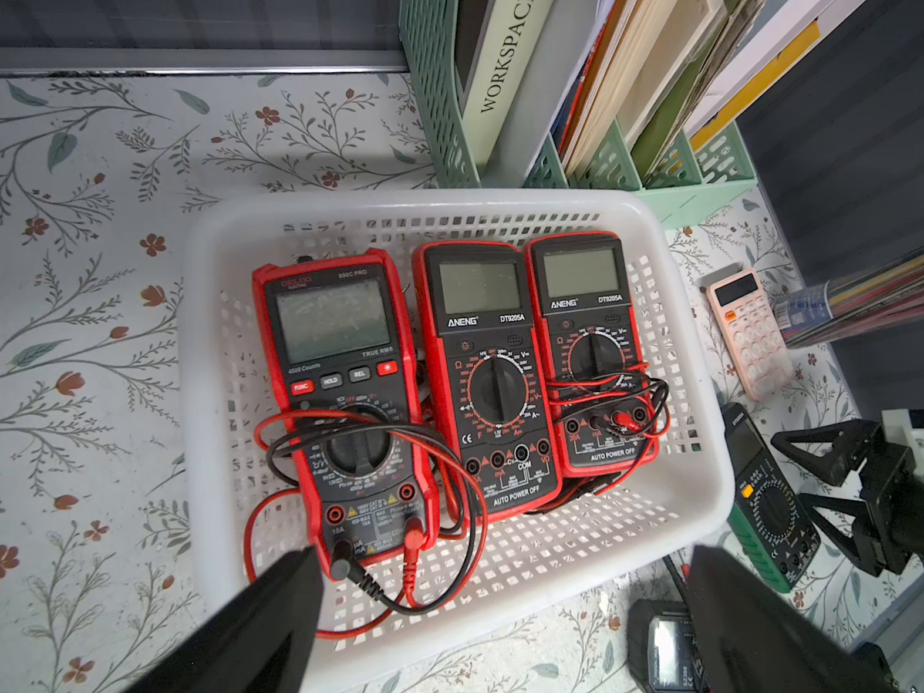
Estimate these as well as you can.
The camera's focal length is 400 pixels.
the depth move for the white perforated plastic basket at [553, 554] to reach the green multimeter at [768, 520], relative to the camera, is farther
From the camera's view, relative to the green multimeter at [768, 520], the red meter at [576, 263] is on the left.
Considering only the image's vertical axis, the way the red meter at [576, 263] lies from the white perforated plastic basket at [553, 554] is up.
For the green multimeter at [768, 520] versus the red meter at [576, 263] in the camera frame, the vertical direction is down.
